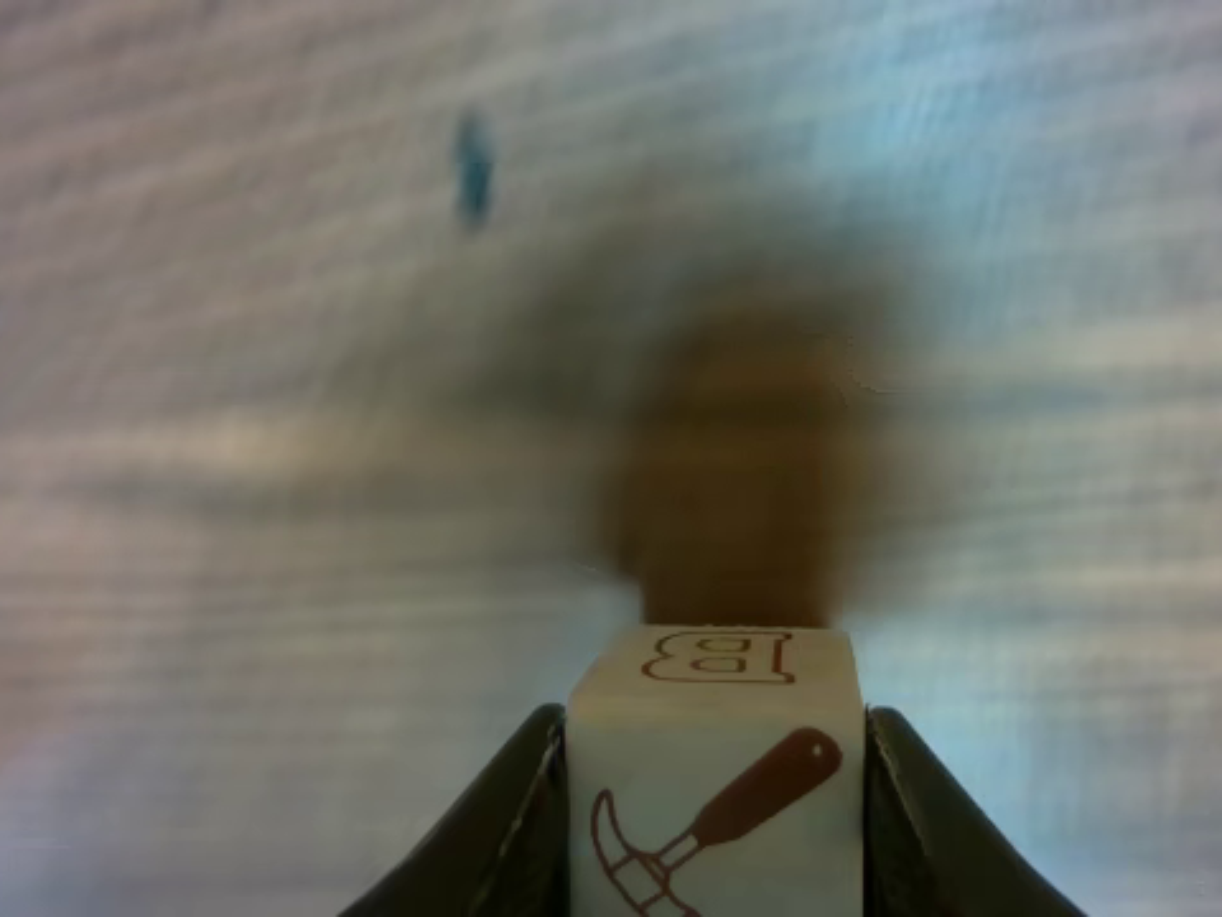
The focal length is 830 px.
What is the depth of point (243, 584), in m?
0.125
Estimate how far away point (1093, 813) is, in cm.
12.1
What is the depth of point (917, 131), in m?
0.106
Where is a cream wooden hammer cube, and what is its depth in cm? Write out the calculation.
Location: (716, 722)
Endpoints: (568, 771), (861, 771)
Apparent size = 861 - 568 = 293 px
Physical size: about 2.9 cm
Distance from the camera = focal length * physical size / apparent size = 830 * 2.9 / 293 = 8.2 cm
